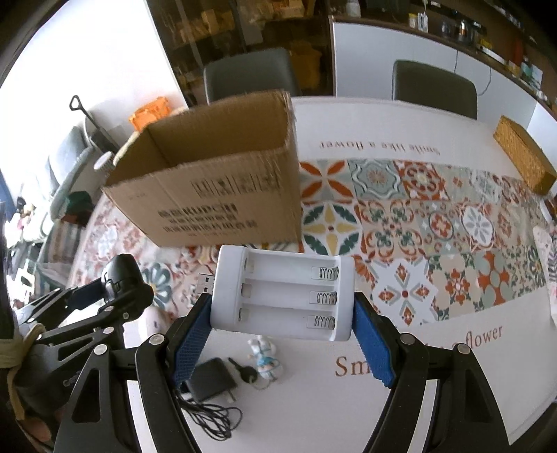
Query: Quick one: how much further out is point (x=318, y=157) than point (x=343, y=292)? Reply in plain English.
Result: With point (x=343, y=292) set to zero depth, point (x=318, y=157) sits at 10.4 inches.
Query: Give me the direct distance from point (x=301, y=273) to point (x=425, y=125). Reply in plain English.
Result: The distance from point (x=301, y=273) to point (x=425, y=125) is 22.1 inches.
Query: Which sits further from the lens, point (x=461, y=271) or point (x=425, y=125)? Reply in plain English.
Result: Of point (x=425, y=125) and point (x=461, y=271), the more distant from the viewpoint is point (x=425, y=125).
